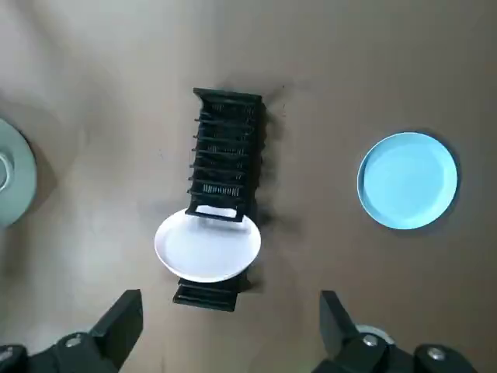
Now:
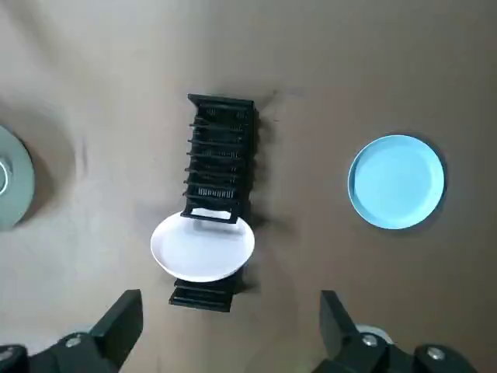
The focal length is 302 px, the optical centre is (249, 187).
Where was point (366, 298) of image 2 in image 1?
[374, 300]
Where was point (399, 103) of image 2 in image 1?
[412, 99]
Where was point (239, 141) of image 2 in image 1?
[245, 137]
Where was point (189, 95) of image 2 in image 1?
[195, 89]
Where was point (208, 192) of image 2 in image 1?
[213, 189]
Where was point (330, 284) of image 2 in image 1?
[334, 284]
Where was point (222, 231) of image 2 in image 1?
[227, 229]
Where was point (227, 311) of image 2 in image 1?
[232, 310]
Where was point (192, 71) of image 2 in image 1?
[198, 65]
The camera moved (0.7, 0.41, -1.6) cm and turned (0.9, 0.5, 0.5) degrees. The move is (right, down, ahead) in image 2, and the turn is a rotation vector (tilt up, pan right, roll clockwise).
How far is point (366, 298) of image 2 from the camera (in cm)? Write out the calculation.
In image 1: (374, 300)
Lens distortion: small
With the camera's turn undone = (374, 300) rotated by (-0.9, -0.5, -0.5) degrees = (373, 304)
Shift in x = 373 − 366 = 7 px, too small to triangulate
Estimated depth ≈ 63.1 cm
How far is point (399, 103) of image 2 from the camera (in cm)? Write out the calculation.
In image 1: (412, 99)
Lens distortion: small
With the camera's turn undone = (412, 99) rotated by (-0.9, -0.5, -0.5) degrees = (407, 103)
Shift in x = 407 − 399 = 8 px, too small to triangulate
Estimated depth ≈ 59.0 cm
